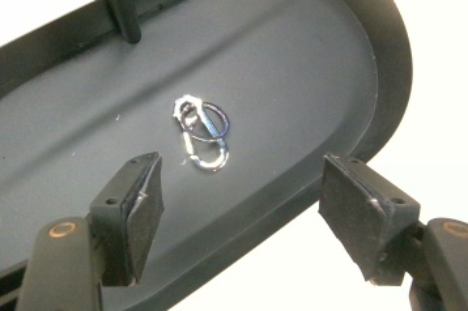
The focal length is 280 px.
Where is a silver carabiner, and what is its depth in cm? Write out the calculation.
Location: (188, 105)
Opposite edges: (192, 96), (220, 167)
Apparent size = sqrt((220 - 192)^2 + (167 - 96)^2) = 76 px
Real size ≈ 4.8 cm
Depth = focal length * real size / apparent size = 280 * 4.8 / 76 = 17.7 cm
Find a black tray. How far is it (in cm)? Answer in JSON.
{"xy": [55, 109], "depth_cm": 16.5}
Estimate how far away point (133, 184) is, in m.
0.080
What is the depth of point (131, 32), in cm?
16.5
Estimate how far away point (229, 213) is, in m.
0.177
